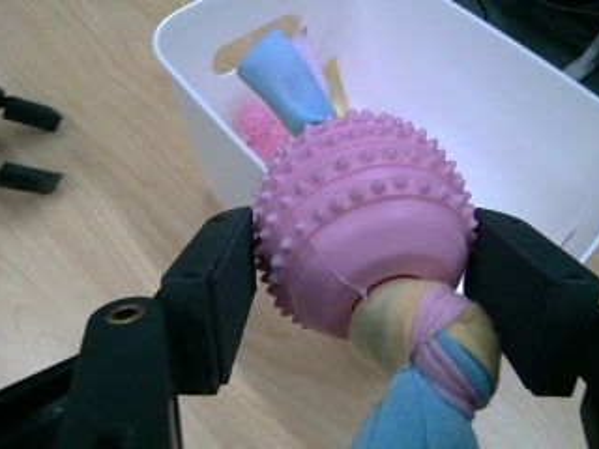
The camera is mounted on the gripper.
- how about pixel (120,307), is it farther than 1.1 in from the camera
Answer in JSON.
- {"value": true}
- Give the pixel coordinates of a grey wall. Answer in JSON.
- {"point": null}
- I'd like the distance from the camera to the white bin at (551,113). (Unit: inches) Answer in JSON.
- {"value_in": 9.9}
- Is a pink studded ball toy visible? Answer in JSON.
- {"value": true}
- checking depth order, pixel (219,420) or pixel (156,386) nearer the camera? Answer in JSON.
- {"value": "pixel (156,386)"}
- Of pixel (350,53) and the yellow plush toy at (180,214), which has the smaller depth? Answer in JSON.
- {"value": null}
